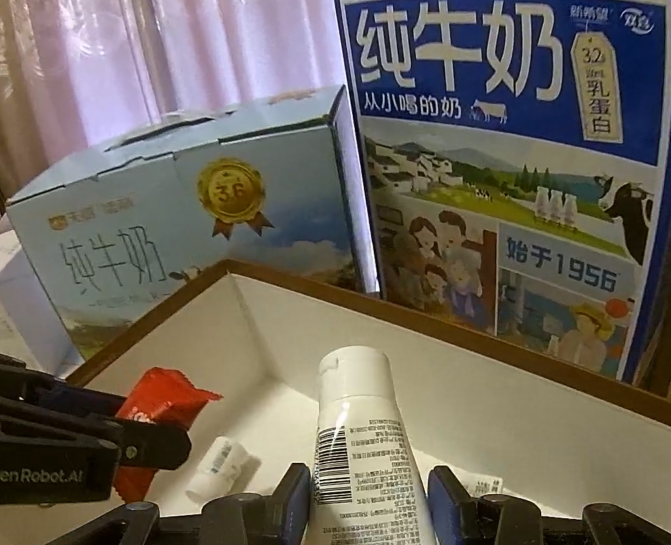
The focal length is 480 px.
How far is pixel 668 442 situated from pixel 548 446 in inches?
2.64

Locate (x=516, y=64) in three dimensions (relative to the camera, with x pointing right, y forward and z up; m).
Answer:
(0.094, 0.237, 0.117)

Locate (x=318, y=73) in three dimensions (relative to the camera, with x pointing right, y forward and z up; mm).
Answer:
(-50, 1209, 525)

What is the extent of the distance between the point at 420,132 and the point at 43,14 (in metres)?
1.473

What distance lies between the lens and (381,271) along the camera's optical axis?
1.325ft

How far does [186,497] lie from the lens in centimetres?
30.7

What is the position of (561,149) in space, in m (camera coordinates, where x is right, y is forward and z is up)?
(0.120, 0.242, 0.071)

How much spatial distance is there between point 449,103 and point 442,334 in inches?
5.60

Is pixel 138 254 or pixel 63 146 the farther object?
pixel 63 146

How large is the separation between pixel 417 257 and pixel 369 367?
22.3cm

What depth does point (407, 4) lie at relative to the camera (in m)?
0.266

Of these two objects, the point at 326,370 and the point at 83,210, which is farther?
the point at 83,210

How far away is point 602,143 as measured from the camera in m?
0.222

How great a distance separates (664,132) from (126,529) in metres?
0.259

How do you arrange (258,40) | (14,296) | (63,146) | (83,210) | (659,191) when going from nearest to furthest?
(659,191), (83,210), (14,296), (258,40), (63,146)

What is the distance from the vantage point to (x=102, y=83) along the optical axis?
1266 mm

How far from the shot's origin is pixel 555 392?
0.204 metres

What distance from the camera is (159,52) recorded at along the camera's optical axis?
1176 mm

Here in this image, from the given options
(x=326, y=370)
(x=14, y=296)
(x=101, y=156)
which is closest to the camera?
(x=326, y=370)

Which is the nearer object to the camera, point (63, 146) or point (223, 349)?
point (223, 349)

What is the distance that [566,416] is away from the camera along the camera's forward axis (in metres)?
0.206

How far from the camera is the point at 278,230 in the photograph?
0.329 meters

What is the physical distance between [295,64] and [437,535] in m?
1.257
